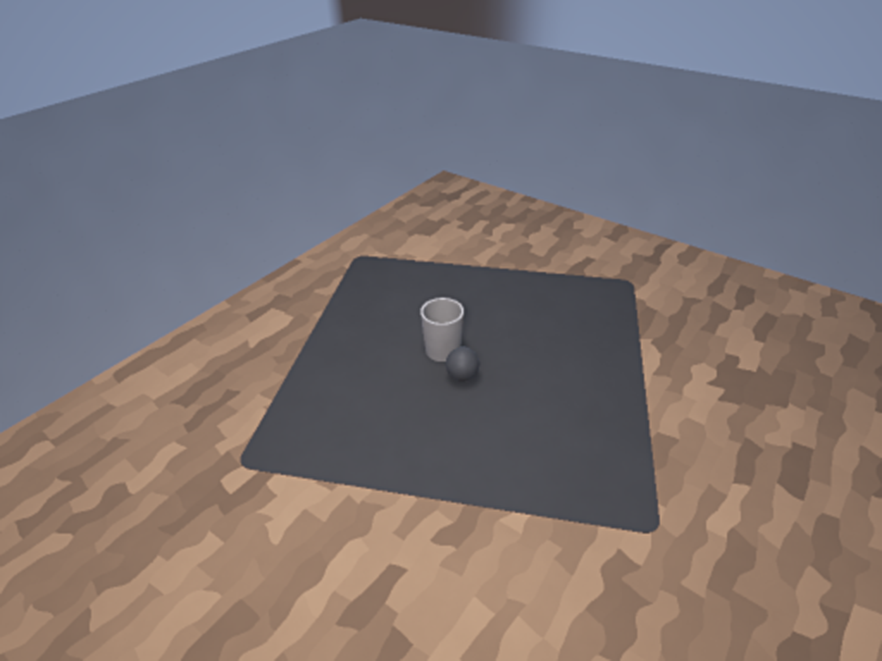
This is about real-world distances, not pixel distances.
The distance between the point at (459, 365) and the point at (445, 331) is 1.8 inches.
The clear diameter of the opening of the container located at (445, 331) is 1.8 inches.
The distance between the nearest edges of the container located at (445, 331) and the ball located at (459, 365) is 0.4 inches.
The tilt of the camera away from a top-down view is 50°.
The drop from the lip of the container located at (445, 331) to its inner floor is 2.1 inches.
